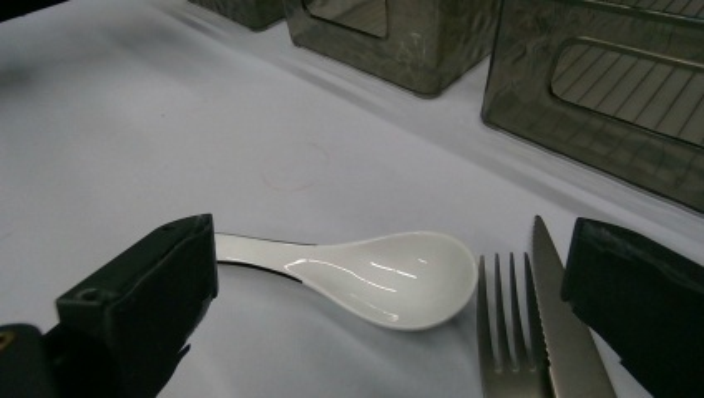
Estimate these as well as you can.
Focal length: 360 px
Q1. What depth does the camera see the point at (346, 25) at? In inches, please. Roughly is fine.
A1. 10

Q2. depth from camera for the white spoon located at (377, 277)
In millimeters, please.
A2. 151

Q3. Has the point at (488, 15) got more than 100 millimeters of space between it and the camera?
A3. yes

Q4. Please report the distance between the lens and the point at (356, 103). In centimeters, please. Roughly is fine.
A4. 24

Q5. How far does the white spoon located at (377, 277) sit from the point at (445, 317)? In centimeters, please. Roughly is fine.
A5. 4

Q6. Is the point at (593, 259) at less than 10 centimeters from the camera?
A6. yes

